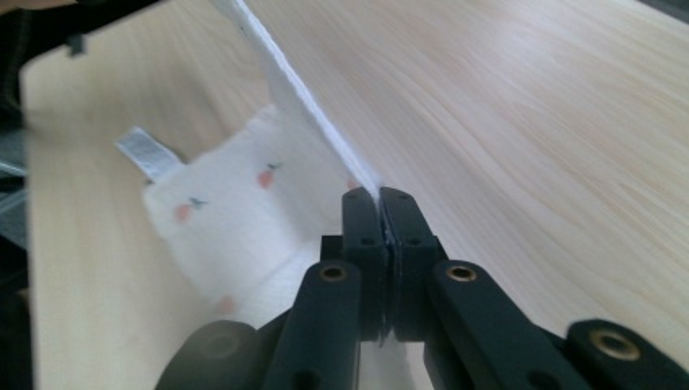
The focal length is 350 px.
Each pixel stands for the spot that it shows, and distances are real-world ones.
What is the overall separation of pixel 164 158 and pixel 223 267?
0.14 m

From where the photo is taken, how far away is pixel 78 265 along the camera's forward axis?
286mm

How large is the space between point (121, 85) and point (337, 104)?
26.1cm

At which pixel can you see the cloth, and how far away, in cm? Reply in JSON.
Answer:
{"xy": [246, 202], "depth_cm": 28.8}

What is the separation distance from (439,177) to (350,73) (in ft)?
0.48

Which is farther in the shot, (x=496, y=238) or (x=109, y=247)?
(x=109, y=247)

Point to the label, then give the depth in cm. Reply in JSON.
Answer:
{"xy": [148, 155], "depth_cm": 33.7}

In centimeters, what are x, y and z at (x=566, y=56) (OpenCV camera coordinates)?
(20.2, -12.6, 31.9)

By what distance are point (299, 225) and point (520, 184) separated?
0.17 m

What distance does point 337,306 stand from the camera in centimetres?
6.0

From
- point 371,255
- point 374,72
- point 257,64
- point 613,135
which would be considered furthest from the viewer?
point 257,64

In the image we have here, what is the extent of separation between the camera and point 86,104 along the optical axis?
1.290 feet

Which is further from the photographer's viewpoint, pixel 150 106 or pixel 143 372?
pixel 150 106

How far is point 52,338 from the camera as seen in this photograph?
0.26 m

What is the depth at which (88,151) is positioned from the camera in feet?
1.16

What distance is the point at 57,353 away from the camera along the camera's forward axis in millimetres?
251

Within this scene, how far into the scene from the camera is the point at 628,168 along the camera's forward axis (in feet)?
0.84

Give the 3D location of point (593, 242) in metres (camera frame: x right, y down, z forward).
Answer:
(0.167, 0.032, 0.235)

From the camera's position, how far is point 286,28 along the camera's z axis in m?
0.41
